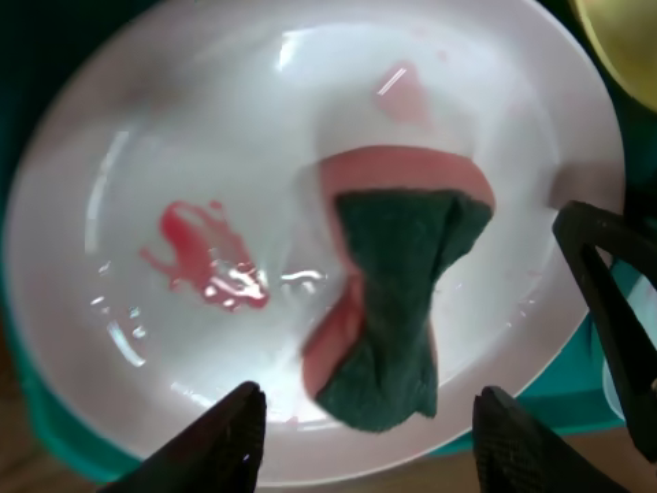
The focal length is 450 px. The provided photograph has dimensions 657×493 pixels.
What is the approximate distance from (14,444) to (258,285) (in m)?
0.110

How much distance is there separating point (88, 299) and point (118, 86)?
0.215 ft

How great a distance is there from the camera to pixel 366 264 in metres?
0.123

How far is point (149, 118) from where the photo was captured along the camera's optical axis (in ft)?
0.385

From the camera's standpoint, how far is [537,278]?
0.172 meters

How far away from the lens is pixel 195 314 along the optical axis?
0.153 metres

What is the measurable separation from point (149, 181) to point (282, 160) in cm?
3.7

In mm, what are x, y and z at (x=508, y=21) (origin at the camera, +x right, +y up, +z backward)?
(47, 58, -111)

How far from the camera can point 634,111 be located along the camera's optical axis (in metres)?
0.144

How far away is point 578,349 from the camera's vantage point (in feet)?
0.682

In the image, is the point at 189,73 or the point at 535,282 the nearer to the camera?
the point at 189,73

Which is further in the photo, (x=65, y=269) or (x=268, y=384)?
(x=268, y=384)

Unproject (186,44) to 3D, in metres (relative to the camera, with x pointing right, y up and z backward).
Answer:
(-0.032, 0.046, -0.105)

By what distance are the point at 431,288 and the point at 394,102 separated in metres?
0.056

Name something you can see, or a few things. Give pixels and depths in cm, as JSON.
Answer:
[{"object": "white plate", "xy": [111, 180], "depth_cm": 12.4}, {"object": "sponge", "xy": [390, 308], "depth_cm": 12.8}]

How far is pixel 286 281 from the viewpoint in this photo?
0.503 ft

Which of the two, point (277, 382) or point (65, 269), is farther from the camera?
point (277, 382)

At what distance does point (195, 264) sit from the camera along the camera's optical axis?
0.473 ft
